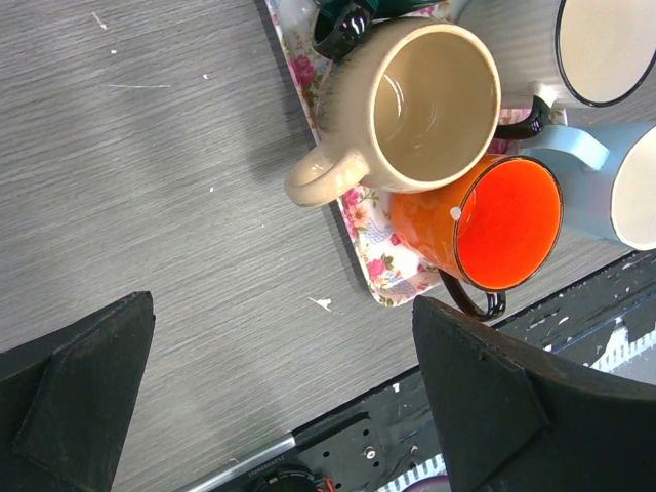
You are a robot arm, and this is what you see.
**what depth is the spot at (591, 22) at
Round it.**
27 cm.

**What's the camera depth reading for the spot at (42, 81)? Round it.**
24 cm.

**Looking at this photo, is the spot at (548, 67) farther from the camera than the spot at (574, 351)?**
No.

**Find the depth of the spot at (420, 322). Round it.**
14 cm.

